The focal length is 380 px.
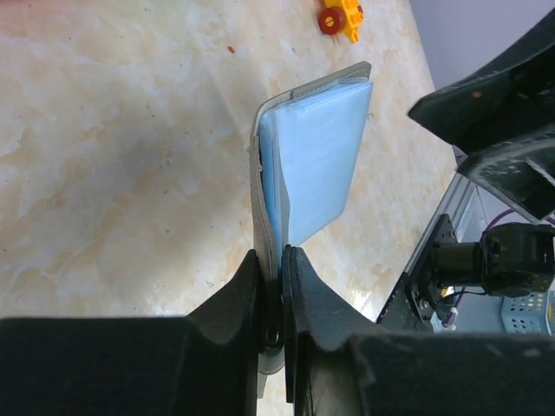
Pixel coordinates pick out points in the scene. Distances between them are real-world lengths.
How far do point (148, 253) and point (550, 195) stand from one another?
0.243m

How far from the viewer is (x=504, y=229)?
1.551ft

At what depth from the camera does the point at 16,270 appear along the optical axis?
182mm

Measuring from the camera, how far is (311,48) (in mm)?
393

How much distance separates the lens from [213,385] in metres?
0.049

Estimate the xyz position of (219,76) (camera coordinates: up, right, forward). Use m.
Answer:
(0.103, -0.045, 0.293)

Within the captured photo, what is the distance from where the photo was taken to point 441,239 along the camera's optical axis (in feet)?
1.899

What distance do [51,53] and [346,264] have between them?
31.0cm

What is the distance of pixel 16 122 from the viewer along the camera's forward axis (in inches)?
7.42

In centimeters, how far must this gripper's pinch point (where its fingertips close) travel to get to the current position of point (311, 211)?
6.9

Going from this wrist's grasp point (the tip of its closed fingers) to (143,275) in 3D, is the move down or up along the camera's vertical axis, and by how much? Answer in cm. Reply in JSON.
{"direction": "down", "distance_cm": 2.2}

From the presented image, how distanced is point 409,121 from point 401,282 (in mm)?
246

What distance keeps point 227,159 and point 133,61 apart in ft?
0.307

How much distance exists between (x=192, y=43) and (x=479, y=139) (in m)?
0.217

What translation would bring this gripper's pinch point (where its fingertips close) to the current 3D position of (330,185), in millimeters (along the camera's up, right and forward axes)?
(32, 30, 64)

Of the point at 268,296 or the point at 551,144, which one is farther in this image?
the point at 551,144

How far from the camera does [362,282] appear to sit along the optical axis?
0.417 metres

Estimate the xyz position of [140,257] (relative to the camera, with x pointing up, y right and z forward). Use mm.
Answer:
(-31, -84, 229)

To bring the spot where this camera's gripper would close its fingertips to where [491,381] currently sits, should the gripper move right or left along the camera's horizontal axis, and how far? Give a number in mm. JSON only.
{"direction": "right", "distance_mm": 18}

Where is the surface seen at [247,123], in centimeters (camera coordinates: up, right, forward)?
(7.0, -2.5, 31.1)

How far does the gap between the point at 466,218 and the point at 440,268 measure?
222mm

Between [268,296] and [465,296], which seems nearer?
[268,296]

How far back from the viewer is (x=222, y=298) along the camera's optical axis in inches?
3.76

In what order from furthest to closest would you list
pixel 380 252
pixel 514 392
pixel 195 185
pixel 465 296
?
pixel 465 296
pixel 380 252
pixel 195 185
pixel 514 392

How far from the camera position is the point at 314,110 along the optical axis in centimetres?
17.1

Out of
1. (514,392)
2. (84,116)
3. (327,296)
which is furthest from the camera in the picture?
(84,116)

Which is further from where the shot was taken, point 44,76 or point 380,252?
point 380,252
